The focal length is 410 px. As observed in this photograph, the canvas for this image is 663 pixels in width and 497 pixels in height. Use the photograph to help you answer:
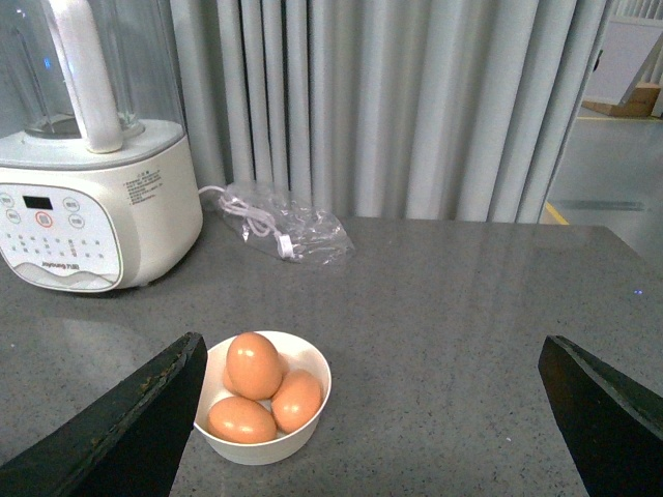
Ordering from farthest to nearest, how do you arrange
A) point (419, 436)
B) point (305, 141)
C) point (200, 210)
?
1. point (305, 141)
2. point (200, 210)
3. point (419, 436)

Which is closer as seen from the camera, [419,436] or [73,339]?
[419,436]

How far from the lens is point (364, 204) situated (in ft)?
2.468

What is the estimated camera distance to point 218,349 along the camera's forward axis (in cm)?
37.6

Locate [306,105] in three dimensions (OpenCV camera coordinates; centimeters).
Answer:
(-4.1, -23.5, 65.2)

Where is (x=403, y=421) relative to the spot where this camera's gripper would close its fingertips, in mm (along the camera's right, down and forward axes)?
(55, 126, 260)

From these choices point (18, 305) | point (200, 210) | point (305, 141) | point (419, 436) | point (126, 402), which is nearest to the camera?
point (126, 402)

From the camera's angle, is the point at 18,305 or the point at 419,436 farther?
the point at 18,305

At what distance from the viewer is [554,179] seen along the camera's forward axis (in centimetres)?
68.7

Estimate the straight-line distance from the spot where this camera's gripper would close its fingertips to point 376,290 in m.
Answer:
0.440

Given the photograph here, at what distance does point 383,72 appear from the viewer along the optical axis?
61.9 centimetres

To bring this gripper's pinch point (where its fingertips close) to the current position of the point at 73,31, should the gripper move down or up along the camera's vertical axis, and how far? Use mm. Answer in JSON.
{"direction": "up", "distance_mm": 233}

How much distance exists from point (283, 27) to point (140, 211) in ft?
1.137

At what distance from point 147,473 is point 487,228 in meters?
0.697

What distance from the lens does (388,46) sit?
1.968 ft

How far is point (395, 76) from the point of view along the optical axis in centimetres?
63.5

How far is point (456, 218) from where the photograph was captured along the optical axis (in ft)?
2.530

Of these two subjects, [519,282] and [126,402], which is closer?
[126,402]

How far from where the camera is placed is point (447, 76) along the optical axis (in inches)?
24.01

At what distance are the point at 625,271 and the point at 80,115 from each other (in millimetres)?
724

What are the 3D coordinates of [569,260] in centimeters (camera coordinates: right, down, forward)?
(35.4, 1.0, 61.1)

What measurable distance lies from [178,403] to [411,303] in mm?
446

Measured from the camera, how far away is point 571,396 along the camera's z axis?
88 millimetres

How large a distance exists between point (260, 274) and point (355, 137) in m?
0.299

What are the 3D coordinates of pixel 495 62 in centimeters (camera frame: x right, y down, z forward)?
(24.4, -28.5, 61.1)

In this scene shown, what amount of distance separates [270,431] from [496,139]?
1.858ft

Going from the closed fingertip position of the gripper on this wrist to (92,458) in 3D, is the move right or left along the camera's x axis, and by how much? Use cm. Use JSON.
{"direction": "left", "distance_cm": 4.4}
